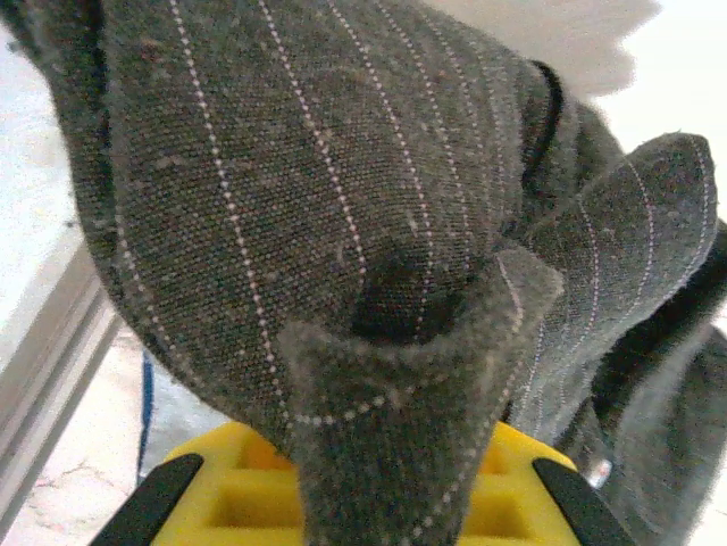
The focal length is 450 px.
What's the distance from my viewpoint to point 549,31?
Maybe 244 millimetres.
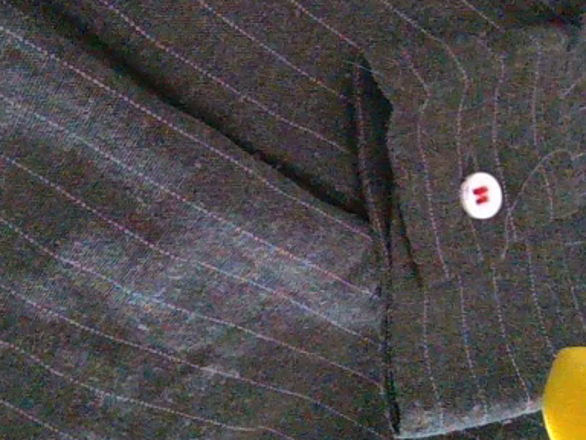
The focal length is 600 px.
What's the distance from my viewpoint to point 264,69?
Maybe 132 millimetres.
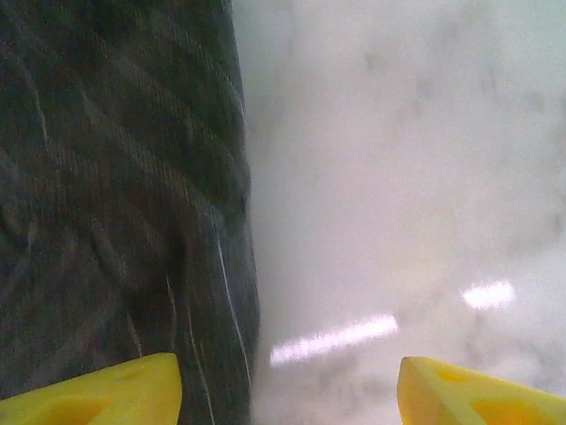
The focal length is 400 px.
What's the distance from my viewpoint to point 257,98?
Maybe 106 millimetres.
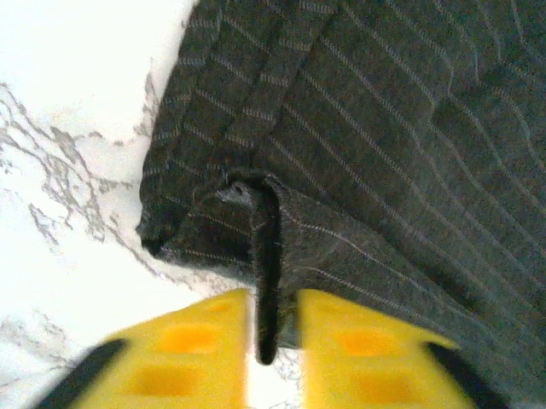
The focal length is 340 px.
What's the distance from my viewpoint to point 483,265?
Maybe 149 millimetres.
